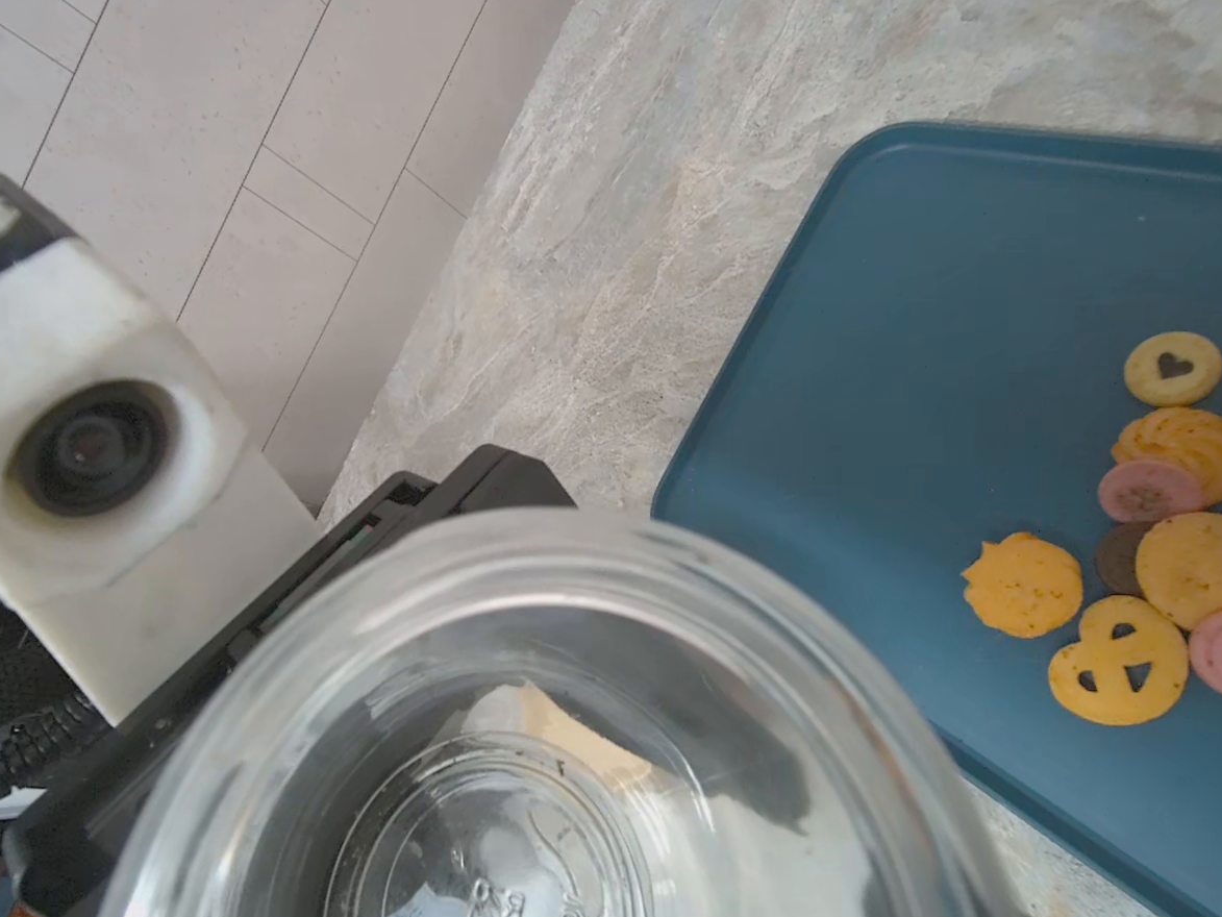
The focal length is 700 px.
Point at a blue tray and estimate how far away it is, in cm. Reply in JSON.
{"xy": [926, 286], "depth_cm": 37.5}
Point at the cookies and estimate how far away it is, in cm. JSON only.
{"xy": [1214, 571], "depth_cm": 26.6}
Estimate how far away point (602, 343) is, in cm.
52.0
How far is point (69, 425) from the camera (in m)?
0.092
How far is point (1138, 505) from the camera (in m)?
0.286
